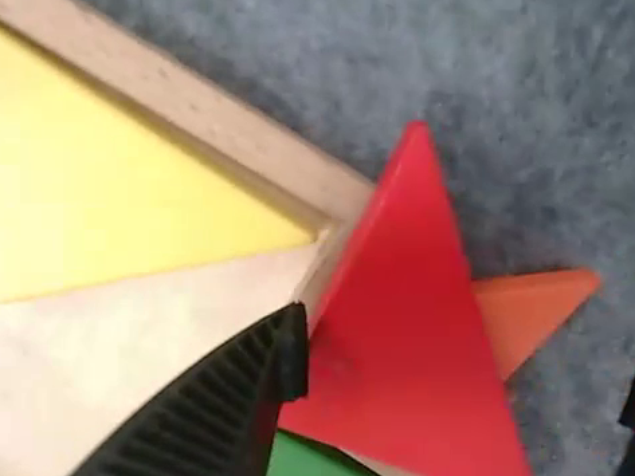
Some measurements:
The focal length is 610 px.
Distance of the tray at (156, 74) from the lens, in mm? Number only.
120
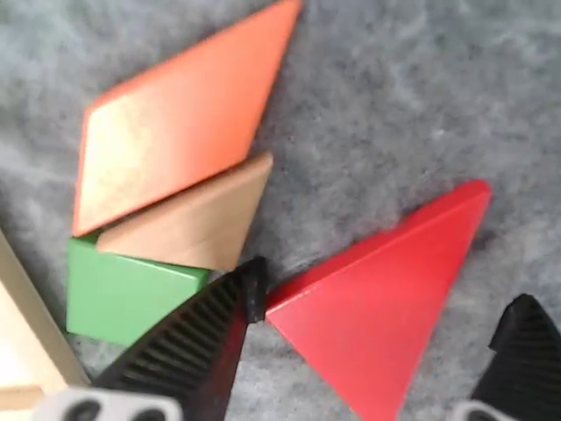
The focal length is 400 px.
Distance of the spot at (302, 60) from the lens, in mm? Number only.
84
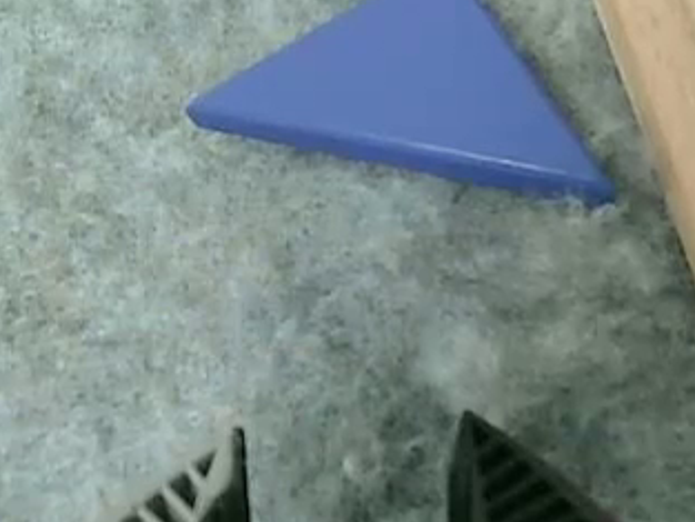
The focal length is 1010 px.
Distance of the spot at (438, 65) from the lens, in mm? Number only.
164
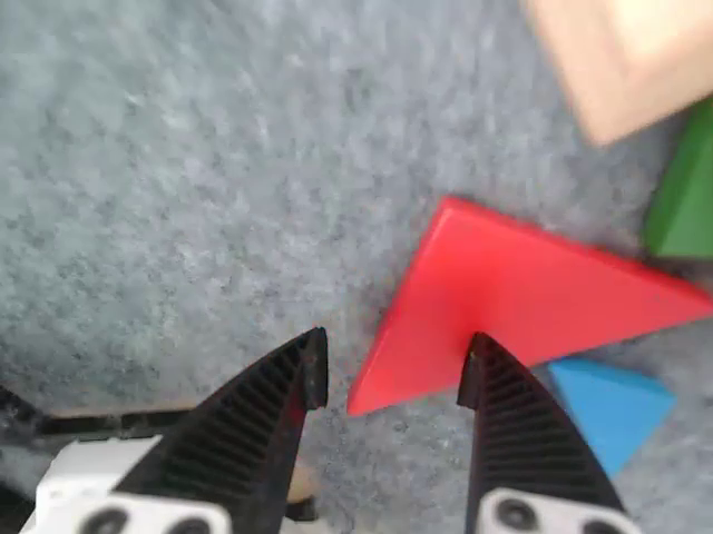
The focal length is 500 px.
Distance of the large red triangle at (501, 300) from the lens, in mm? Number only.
118
